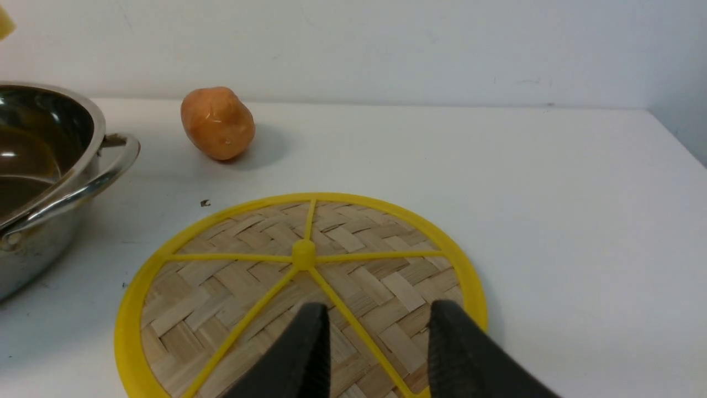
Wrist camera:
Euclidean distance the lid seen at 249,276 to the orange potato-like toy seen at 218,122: 17.5 cm
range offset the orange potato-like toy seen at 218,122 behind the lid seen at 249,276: 11.9 cm
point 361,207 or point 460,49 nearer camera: point 361,207
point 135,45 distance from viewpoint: 55.4 cm
